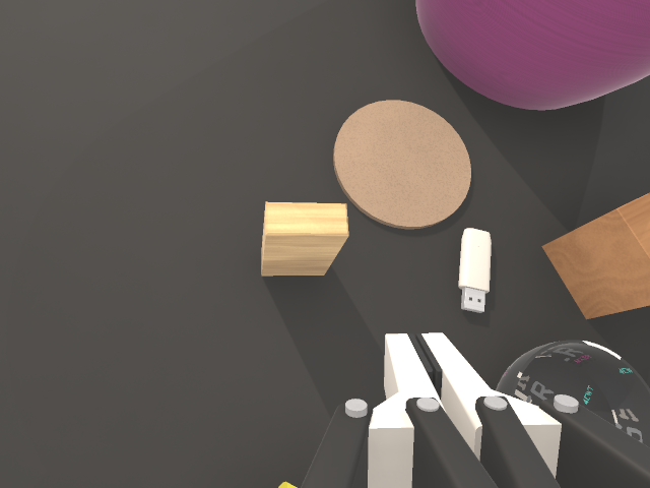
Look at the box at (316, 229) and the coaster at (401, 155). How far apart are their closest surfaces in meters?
approximately 0.03 m
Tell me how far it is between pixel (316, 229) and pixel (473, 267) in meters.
approximately 0.12 m
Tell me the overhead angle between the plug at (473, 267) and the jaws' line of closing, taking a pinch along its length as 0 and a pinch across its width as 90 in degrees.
approximately 79°
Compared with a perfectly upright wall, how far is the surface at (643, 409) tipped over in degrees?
approximately 4°
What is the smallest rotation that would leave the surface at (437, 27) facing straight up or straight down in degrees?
approximately 72°
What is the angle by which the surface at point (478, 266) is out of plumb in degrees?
approximately 90°
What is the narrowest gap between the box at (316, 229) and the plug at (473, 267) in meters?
approximately 0.08 m
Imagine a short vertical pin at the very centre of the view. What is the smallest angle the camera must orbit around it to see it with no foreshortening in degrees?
approximately 69°
